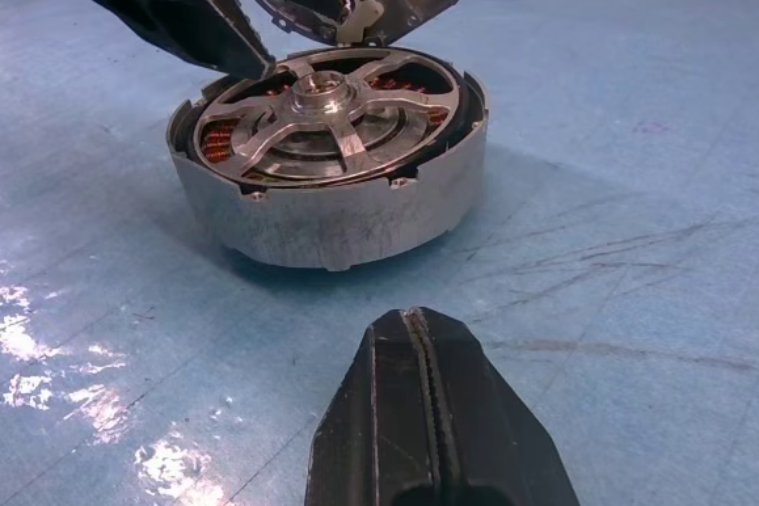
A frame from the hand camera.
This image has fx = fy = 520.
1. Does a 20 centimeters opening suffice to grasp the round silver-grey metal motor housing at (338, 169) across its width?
Yes.
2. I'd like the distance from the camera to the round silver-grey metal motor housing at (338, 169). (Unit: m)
0.138
